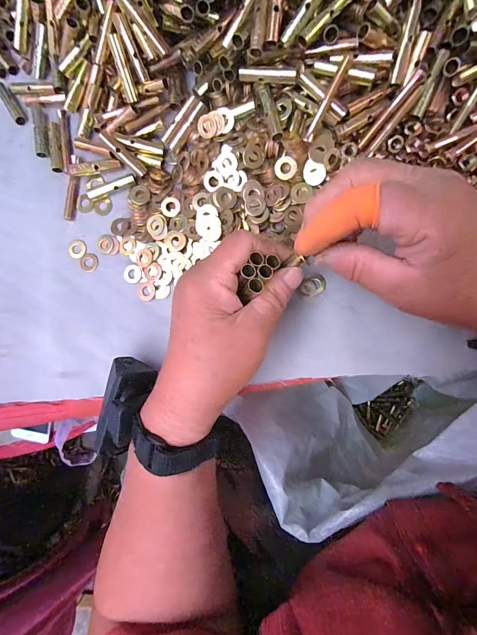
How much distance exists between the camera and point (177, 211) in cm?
27.3

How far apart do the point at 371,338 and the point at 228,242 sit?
0.447ft

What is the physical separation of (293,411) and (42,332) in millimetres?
294

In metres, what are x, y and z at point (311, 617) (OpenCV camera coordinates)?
(0.048, 0.199, 0.212)

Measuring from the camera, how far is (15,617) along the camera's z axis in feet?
1.88

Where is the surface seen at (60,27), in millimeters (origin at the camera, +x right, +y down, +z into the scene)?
(-145, -238, 262)

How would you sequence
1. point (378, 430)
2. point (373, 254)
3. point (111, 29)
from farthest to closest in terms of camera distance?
point (378, 430) → point (111, 29) → point (373, 254)

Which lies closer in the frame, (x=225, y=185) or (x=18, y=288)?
(x=225, y=185)

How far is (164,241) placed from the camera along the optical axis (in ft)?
0.89

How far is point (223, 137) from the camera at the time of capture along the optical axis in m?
0.25

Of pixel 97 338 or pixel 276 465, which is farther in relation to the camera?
pixel 276 465

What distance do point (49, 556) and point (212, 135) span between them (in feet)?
2.64

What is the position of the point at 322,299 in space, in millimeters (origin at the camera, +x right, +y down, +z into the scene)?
(68, -15, 257)

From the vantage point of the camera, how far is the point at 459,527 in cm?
23.6

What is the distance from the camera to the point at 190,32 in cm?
25.9

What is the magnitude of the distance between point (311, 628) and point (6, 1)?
1.737 feet

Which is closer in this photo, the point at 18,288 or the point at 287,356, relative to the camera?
the point at 287,356

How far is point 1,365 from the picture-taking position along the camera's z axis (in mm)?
288

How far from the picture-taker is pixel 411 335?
23.7 cm

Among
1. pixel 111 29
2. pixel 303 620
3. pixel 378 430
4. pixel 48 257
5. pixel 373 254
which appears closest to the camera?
pixel 373 254

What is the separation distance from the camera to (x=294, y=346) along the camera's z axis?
0.26 metres

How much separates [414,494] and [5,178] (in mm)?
482

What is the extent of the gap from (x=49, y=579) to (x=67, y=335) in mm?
643
